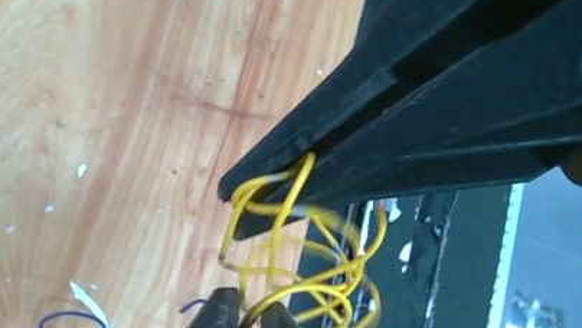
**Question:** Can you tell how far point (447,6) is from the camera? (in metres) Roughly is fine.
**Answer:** 0.11

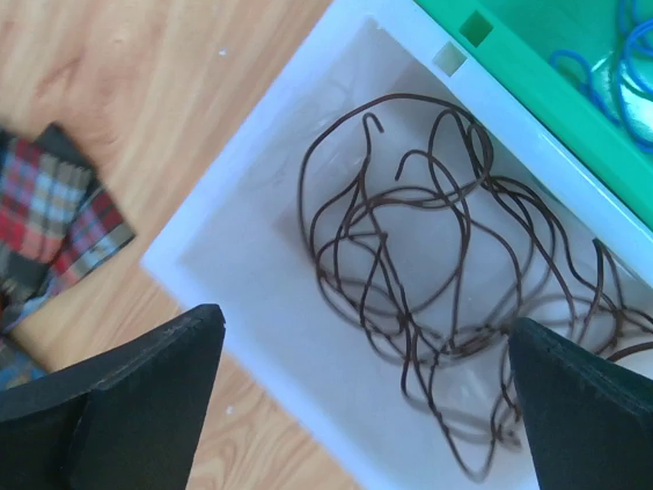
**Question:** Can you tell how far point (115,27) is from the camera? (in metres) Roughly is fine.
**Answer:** 0.25

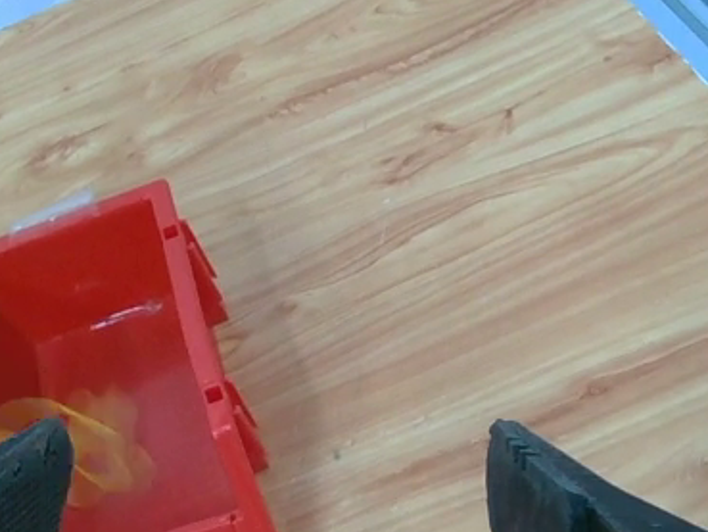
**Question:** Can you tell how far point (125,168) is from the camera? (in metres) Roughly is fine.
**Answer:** 0.52

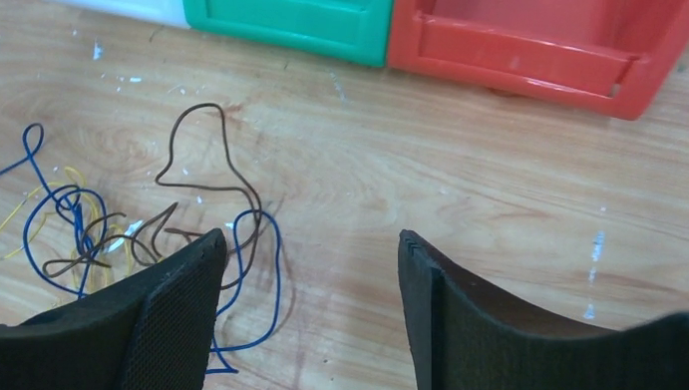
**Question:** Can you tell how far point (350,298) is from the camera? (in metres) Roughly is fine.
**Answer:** 0.23

